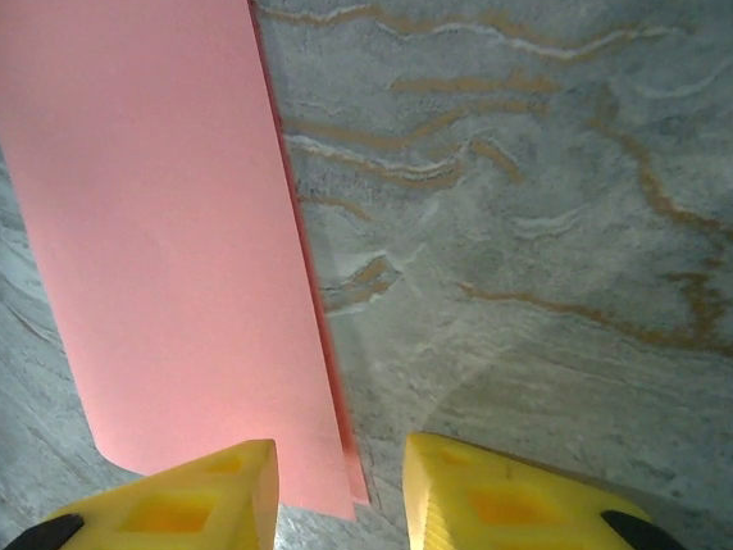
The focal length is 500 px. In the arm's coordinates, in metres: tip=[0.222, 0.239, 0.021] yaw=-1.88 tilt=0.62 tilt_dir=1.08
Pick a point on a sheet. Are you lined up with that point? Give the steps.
Sheet: pixel (155, 219)
Spot straight below the gripper: (364, 437)
Gap right in the picture ~ -0.054 m
Gap up in the picture ~ 0.038 m
Picture right, in the arm's axes = (cos(yaw), sin(yaw)) = (cos(-1.88), sin(-1.88)) = (-0.304, -0.953)
Picture up, in the arm's axes = (-sin(yaw), cos(yaw)) = (0.953, -0.304)
Move = gap right * picture right + gap up * picture up = -0.054 * (-0.304, -0.953) + 0.038 * (0.953, -0.304) = (0.053, 0.040) m
Target = tip + move = (0.222, 0.239) + (0.053, 0.040) = (0.275, 0.279) m
Distance to move = sqrt(0.053**2 + 0.040**2) = 0.066 m
Lined up (within 0.02 m)? 0.066 >= 0.02, so no
